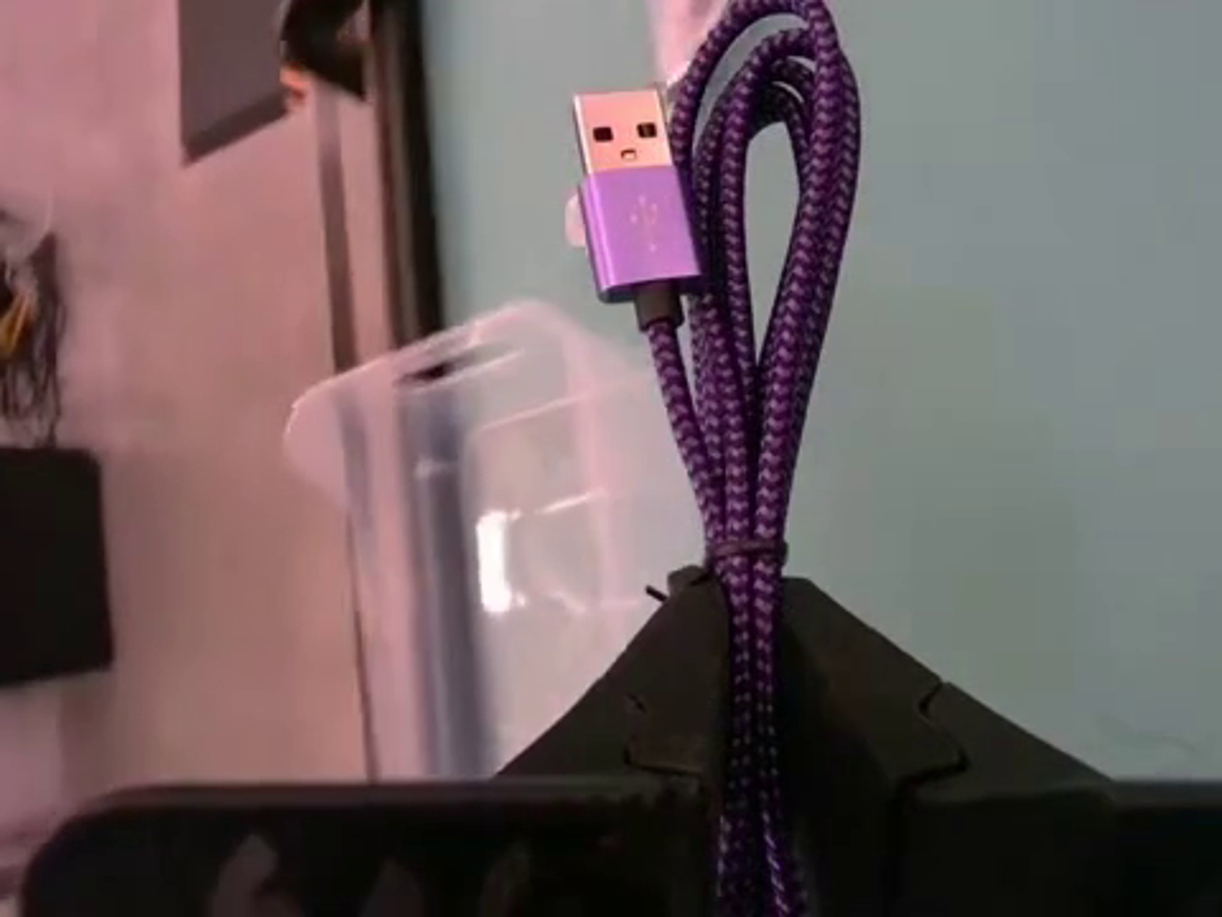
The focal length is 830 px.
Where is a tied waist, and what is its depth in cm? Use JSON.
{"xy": [744, 566], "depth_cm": 9.7}
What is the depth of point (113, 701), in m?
2.130
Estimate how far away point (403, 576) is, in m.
0.351
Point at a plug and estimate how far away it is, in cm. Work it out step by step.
Location: (625, 189)
Endpoints: (582, 202), (677, 181)
Apparent size = √((677 − 582)² + (202 − 181)²) = 97 px
Actual size ≈ 1.2 cm
Distance from the camera = focal length × actual size / apparent size = 830 × 1.2 / 97 = 10.3 cm
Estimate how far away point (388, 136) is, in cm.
38.1
